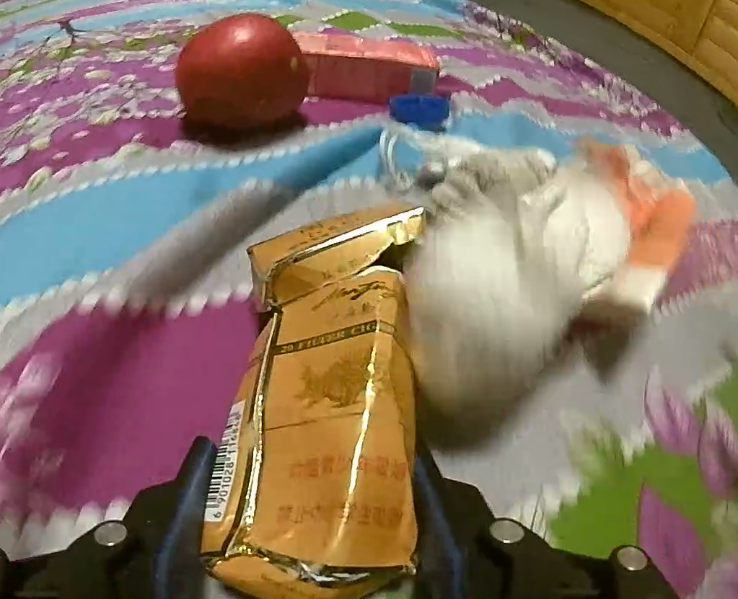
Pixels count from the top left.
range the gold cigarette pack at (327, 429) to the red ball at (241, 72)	19 cm
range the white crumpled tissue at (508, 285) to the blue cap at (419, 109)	20 cm
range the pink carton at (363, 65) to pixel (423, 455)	27 cm
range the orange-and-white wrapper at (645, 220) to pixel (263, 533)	18 cm
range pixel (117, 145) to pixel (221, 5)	35 cm
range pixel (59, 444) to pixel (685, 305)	28 cm
